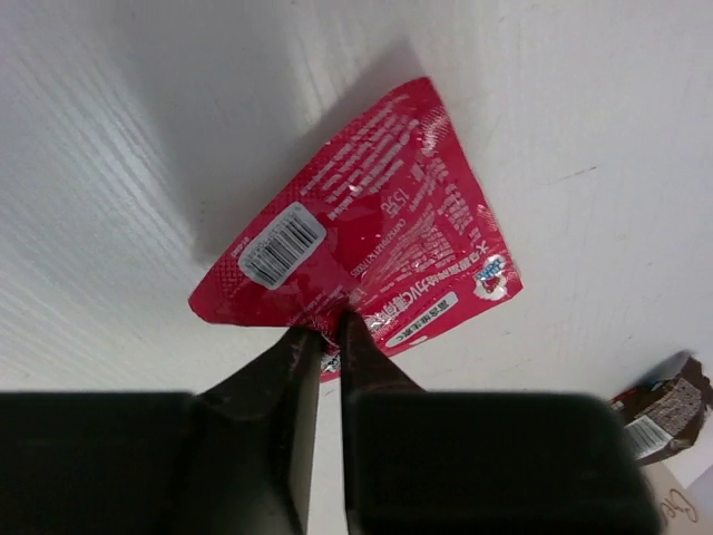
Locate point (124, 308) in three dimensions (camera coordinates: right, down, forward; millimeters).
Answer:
(-68, 11, 132)

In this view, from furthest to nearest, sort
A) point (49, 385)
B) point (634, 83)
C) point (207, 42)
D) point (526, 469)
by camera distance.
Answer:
point (49, 385)
point (634, 83)
point (207, 42)
point (526, 469)

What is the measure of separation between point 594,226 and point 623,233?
17mm

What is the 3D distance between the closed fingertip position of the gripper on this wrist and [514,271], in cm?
6.6

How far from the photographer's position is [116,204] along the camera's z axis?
0.357 ft

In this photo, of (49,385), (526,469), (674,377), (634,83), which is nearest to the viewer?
(526,469)

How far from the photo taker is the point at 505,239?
0.503 feet

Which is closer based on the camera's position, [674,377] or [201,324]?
[201,324]

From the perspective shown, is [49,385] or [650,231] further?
[650,231]

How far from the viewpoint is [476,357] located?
205 mm

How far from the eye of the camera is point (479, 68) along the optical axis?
0.11 meters

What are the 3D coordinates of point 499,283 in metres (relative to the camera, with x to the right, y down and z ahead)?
(0.053, 0.004, 0.152)

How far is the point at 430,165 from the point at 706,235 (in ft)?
0.49

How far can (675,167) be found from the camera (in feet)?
0.49

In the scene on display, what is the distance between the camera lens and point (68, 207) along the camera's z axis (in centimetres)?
10.6

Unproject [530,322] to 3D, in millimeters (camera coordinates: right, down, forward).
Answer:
(82, 23, 197)

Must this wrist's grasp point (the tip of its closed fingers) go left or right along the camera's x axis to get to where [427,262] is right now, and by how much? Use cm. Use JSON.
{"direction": "right", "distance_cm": 3.0}

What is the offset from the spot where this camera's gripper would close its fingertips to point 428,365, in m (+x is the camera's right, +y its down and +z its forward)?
(0.042, 0.026, 0.050)

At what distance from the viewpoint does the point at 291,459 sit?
8.5cm

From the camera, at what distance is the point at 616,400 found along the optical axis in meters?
0.29

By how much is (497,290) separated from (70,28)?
5.41 inches

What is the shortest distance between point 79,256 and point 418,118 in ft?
0.31

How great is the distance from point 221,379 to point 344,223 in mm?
91

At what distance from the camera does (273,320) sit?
0.13 meters

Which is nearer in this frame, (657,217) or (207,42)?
(207,42)

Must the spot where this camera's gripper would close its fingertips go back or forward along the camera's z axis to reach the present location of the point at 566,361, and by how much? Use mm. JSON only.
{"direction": "forward", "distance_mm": 84}
